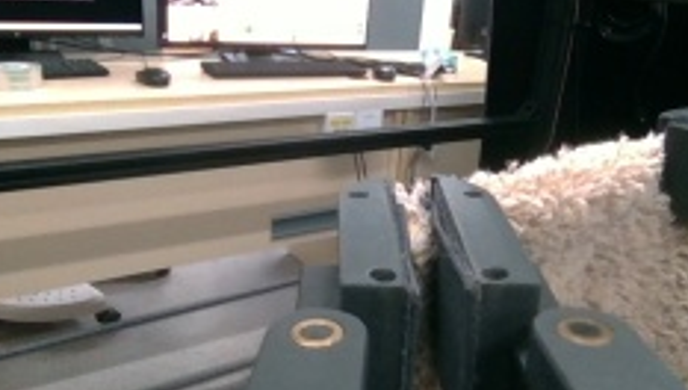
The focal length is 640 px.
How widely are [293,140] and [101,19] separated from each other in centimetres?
76.3

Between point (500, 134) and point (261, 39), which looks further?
point (261, 39)

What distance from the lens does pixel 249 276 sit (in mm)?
2201

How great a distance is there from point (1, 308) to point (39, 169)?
93.8cm

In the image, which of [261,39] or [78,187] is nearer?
[78,187]

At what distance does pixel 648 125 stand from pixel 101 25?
1379mm

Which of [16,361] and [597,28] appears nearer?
[597,28]

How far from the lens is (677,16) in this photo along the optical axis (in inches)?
55.85

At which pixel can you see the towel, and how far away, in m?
[586,240], 0.157 m

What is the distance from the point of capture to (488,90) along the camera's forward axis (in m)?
1.516

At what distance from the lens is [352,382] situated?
6.0 cm

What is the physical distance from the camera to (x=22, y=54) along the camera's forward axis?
5.243 feet

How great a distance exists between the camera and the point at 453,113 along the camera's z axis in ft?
5.993

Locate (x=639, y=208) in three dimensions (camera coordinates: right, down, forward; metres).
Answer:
(0.072, 0.003, 0.157)

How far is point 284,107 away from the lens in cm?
150.2

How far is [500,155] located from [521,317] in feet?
5.067

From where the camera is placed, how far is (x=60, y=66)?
4.871ft

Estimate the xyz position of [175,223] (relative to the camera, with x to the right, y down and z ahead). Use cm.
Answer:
(-39.5, 6.6, 150.9)
